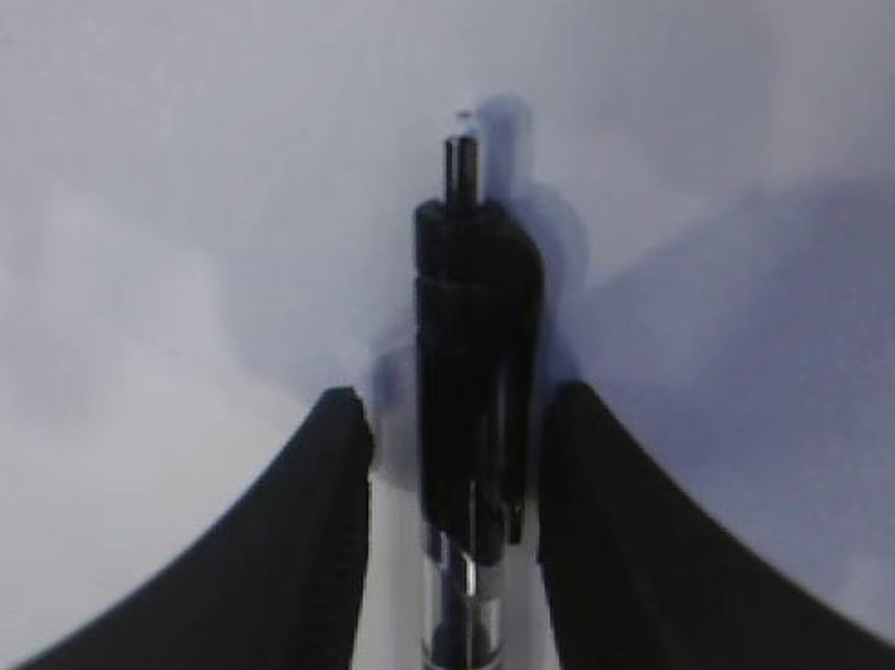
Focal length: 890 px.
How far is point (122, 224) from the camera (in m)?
0.12
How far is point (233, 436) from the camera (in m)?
0.13
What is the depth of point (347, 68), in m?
0.11
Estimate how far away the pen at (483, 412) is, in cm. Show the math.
Actual size ≈ 1.4 cm
Edges: (419, 414), (526, 412)
Size in pixels = √((526 - 419)² + (414 - 412)²) = 107 px
Depth = focal length × actual size / size in pixels = 890 × 1.4 / 107 = 11.6 cm
